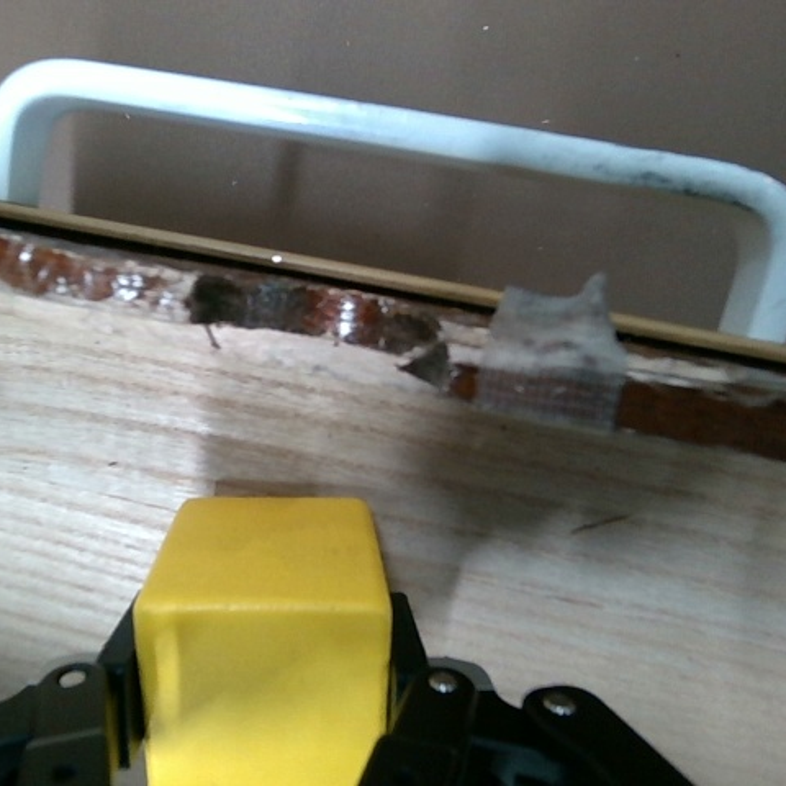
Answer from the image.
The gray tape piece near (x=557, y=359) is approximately 1.9 centimeters in width.
